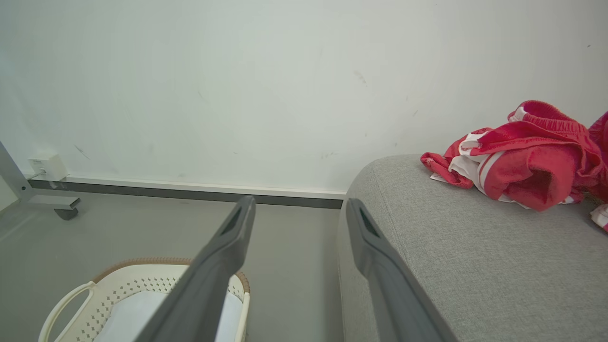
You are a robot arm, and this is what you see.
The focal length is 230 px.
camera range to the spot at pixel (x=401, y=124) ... 639mm
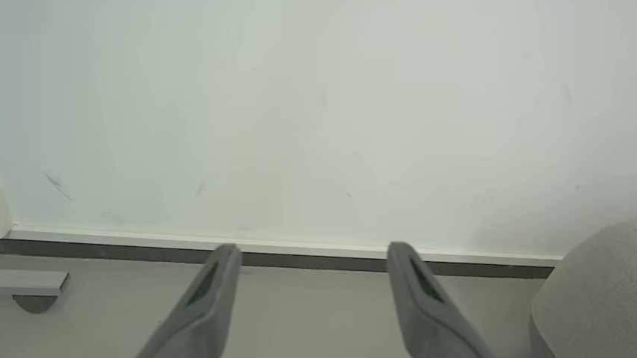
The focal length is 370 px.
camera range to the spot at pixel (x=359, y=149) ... 687mm
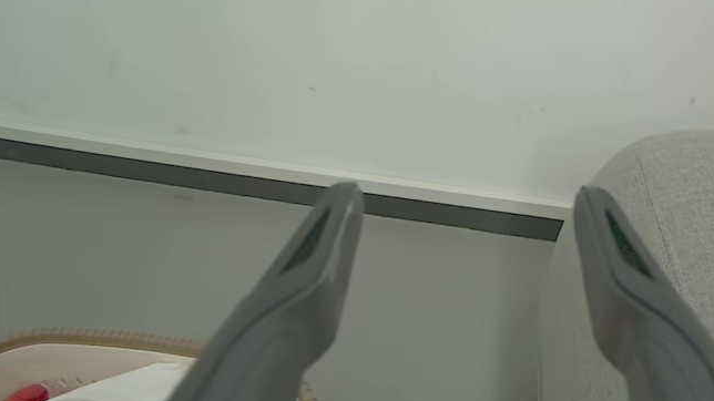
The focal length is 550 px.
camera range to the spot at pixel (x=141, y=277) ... 756mm
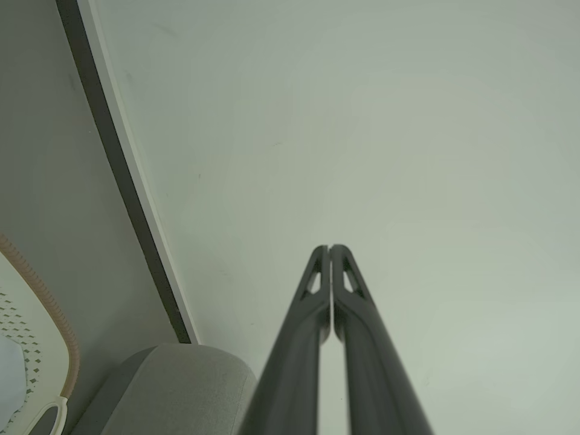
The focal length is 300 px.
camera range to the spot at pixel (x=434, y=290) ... 760mm
